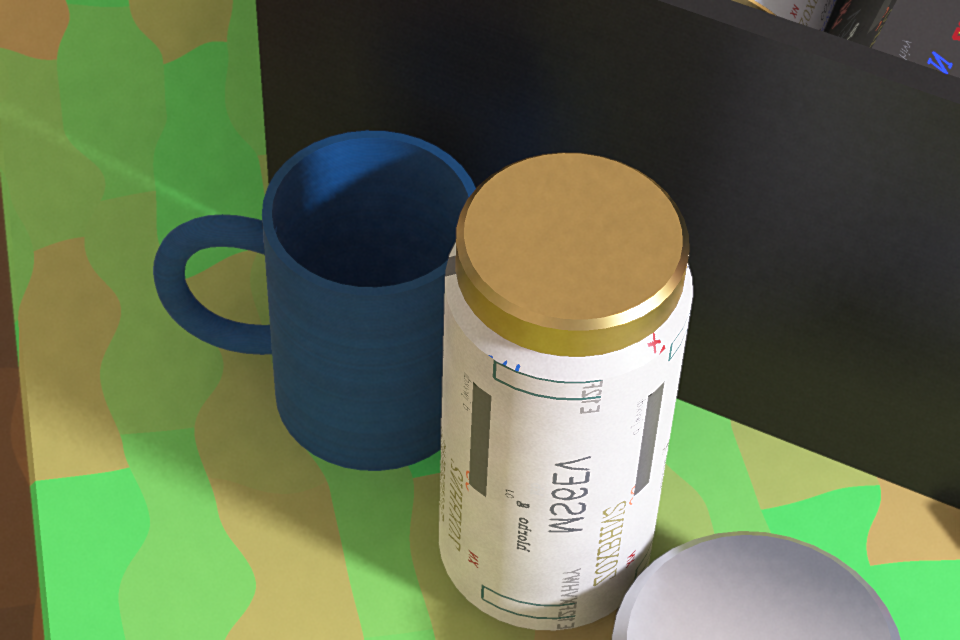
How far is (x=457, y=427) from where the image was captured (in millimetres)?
621

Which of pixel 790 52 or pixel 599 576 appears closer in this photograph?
pixel 790 52

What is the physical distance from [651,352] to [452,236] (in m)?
0.14

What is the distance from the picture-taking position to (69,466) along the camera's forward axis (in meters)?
0.71

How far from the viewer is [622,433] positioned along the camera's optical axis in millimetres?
601

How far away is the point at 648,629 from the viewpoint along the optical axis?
64.2 centimetres

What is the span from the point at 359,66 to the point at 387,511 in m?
0.14

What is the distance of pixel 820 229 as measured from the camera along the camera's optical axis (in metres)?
0.65

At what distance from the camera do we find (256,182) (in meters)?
0.79

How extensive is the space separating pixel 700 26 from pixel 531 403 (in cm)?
11.5

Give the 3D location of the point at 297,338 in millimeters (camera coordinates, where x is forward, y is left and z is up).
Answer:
(676, 55, -6)

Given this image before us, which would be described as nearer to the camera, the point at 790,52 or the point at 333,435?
the point at 790,52

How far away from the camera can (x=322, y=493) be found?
0.71 metres

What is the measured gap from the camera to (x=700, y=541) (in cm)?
66.3

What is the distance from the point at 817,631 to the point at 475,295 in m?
0.15

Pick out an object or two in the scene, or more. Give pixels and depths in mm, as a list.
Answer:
- mug [330,332]: 663 mm

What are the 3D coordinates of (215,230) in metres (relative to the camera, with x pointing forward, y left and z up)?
(0.675, 0.080, 0.027)
